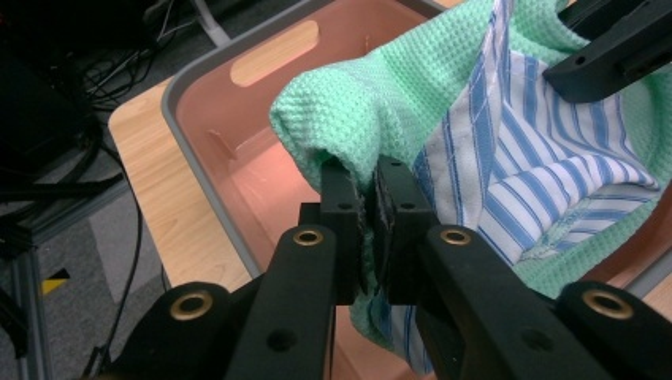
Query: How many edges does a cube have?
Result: Twelve edges
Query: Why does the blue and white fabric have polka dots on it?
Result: It doesn't have polka dots; the blue and white fabric is striped.
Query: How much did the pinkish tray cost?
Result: I can't tell from the photo what the tray cost.
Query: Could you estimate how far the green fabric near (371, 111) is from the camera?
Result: It's 10.2 centimeters away.
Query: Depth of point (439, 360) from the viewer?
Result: Around 7.0 centimeters.
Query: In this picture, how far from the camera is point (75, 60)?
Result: 165.7 centimeters, roughly.
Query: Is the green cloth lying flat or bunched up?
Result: It's bunched up, with part of it pinched in the gripper.
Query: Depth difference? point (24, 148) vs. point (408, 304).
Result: Something like 107.1 centimeters.
